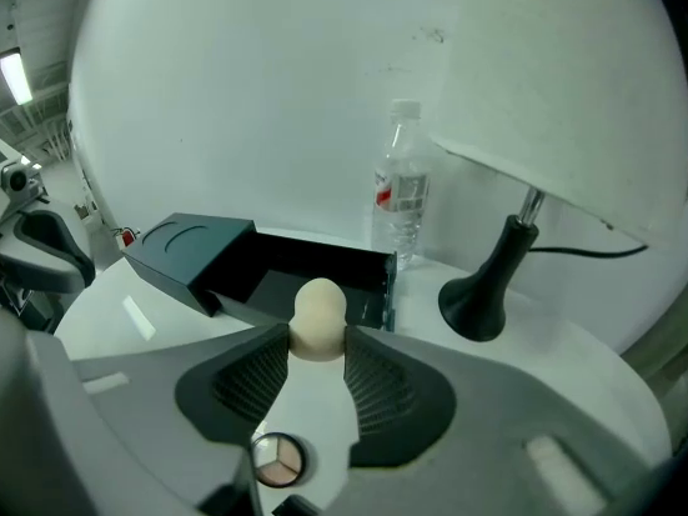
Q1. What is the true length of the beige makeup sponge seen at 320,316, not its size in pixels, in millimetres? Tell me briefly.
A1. Measured along its longest side, the beige makeup sponge seen at 320,316 is about 55 millimetres.

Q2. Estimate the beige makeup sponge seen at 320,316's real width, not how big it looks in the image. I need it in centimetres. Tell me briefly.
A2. The beige makeup sponge seen at 320,316 has a width of 3.5 centimetres.

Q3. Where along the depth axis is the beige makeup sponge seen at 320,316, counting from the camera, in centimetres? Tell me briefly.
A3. Looking through the camera, the beige makeup sponge seen at 320,316 is about 11.6 centimetres away.

